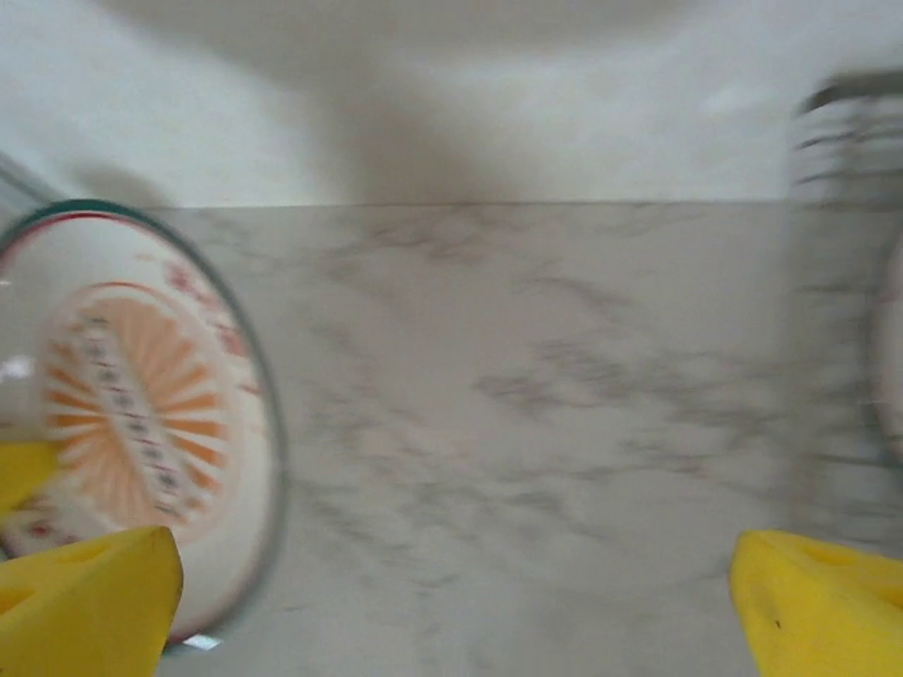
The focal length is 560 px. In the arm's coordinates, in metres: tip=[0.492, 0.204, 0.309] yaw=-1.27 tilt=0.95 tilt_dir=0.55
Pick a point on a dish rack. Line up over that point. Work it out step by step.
Dish rack: pixel (844, 478)
Where the gripper would land: (612, 611)
Gap right in the image ≈ 0.142 m
Gap up in the image ≈ 0.070 m
Image right, in the arm's axes = (cos(yaw), sin(yaw)) = (cos(-1.27), sin(-1.27)) = (0.296, -0.955)
Image up, in the arm's axes = (-sin(yaw), cos(yaw)) = (0.955, 0.296)
Move = gap right * image right + gap up * image up = 0.142 * (0.296, -0.955) + 0.070 * (0.955, 0.296) = (0.109, -0.115) m
Goal = tip + move = (0.492, 0.204) + (0.109, -0.115) = (0.601, 0.089) m
Length of the move = sqrt(0.109^2 + (-0.115)^2) = 0.158 m
Lined up to begin with (within 0.02 m)? 0.158 >= 0.02, so no
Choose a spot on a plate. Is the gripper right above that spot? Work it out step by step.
Plate: pixel (133, 366)
Where the gripper would land: (612, 611)
Gap right in the image ≈ -0.178 m
Gap up in the image ≈ 0.093 m
Image right, in the arm's axes = (cos(yaw), sin(yaw)) = (cos(-1.27), sin(-1.27)) = (0.296, -0.955)
Image up, in the arm's axes = (-sin(yaw), cos(yaw)) = (0.955, 0.296)
Move = gap right * image right + gap up * image up = -0.178 * (0.296, -0.955) + 0.093 * (0.955, 0.296) = (0.036, 0.198) m
Goal = tip + move = (0.492, 0.204) + (0.036, 0.198) = (0.528, 0.402) m
Length of the move = sqrt(0.036^2 + 0.198^2) = 0.201 m
Lined up (within 0.02 m)? 0.201 >= 0.02, so no
